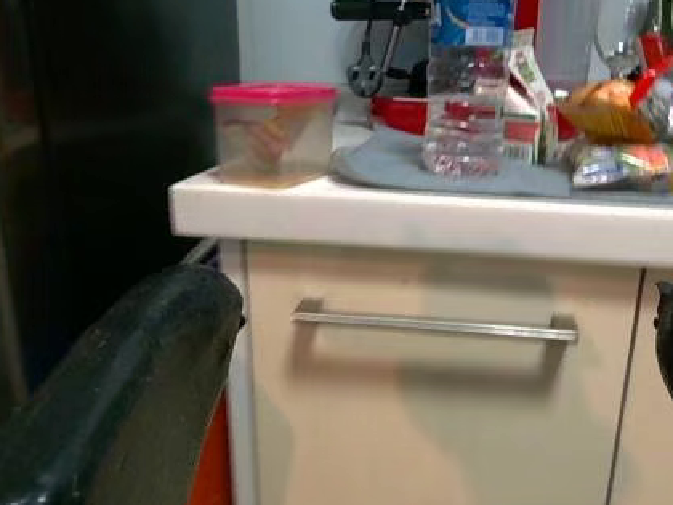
Which lies at the greater depth: pixel [268, 34] or pixel [364, 93]?
pixel [268, 34]

the depth at pixel [398, 499]? Roughly is fine.
52 cm

I need to know if pixel [616, 497] is closer than 38 cm to the camera.
no

Calculate the distance from pixel [601, 183] to pixel [316, 502]. Roughly is fine.
34 cm

